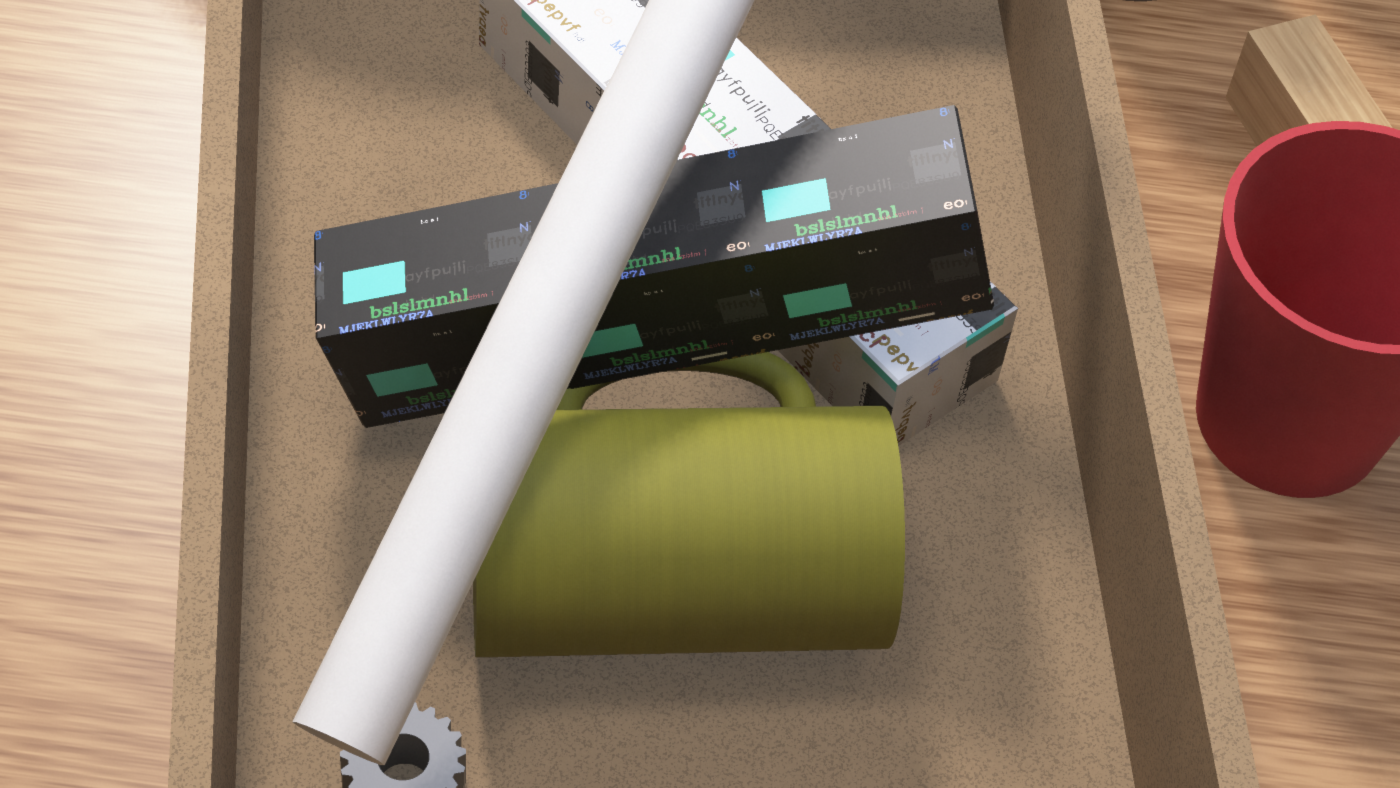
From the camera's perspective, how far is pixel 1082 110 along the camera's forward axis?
79.0 cm

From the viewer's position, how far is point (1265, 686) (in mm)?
765

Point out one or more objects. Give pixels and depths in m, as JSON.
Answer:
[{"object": "box", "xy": [688, 272], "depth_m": 0.724}, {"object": "mug", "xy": [701, 529], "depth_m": 0.705}]

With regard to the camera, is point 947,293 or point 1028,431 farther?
point 1028,431

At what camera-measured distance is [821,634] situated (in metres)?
0.723

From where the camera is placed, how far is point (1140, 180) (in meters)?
0.869

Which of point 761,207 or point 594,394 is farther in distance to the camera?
point 594,394

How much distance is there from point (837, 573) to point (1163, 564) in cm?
8.4

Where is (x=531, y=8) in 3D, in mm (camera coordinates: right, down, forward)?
(-51, -118, 837)

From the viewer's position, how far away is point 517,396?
2.242 feet

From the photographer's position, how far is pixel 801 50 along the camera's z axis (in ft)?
2.908

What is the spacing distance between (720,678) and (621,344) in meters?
0.095

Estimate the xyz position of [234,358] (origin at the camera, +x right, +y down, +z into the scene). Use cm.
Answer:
(-12.5, -1.0, 73.5)

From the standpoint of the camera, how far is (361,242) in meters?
0.748

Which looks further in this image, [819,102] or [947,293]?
[819,102]

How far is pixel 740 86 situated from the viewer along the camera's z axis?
825mm

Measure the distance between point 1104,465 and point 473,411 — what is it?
191mm

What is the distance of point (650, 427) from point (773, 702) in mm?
87
